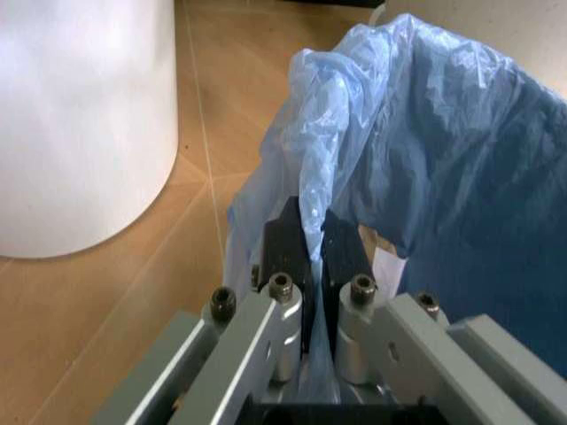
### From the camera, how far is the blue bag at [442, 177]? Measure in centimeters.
21

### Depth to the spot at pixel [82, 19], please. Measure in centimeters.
23

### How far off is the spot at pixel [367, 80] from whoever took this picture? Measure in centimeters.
13

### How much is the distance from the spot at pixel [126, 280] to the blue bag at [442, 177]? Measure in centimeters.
40

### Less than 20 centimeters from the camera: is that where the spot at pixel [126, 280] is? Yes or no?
no

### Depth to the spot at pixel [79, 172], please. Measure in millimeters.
316

